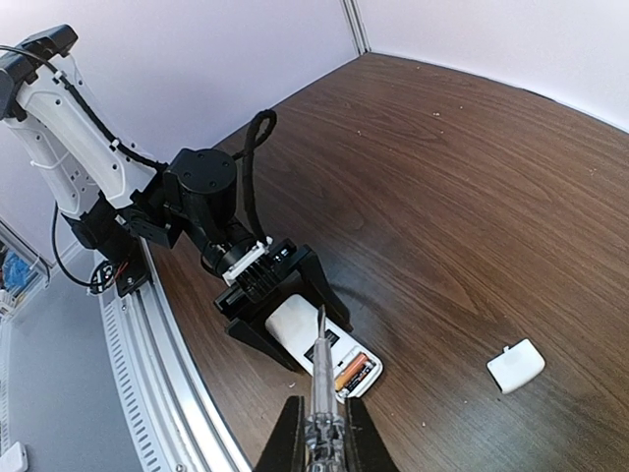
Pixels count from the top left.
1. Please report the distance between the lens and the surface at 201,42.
24 in.
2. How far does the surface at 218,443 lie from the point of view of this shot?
11 in.
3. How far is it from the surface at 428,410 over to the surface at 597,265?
10 in.
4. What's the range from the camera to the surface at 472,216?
15 in.
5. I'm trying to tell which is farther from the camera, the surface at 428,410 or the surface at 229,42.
The surface at 229,42.
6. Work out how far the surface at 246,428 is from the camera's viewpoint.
12 in.
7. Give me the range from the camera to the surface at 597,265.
11 in.
